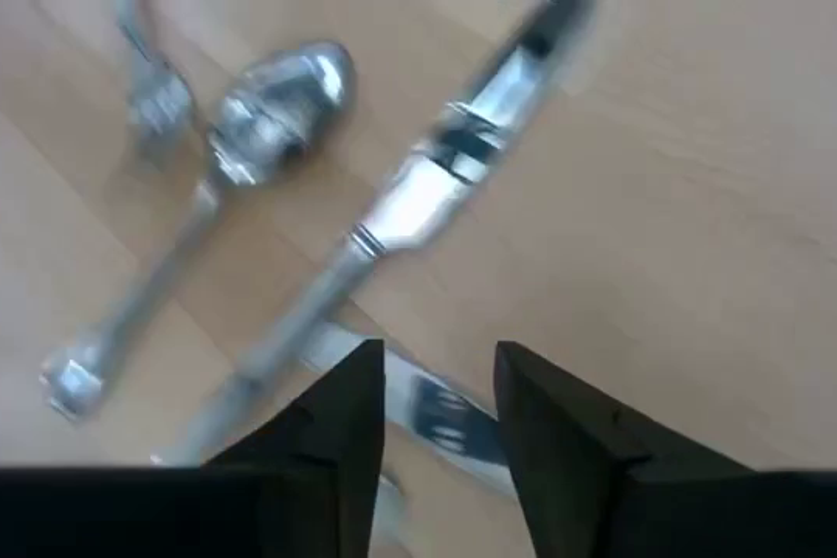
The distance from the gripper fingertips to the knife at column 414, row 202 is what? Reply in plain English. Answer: The straight-line distance between the gripper tips and the knife at column 414, row 202 is 0.07 metres.
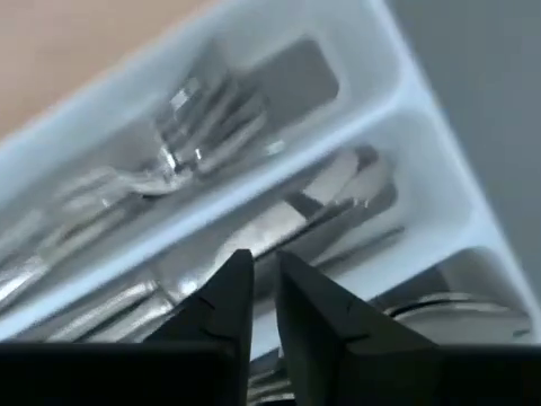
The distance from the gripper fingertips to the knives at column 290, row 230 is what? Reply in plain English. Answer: The straight-line distance between the gripper tips and the knives at column 290, row 230 is 0.07 metres.
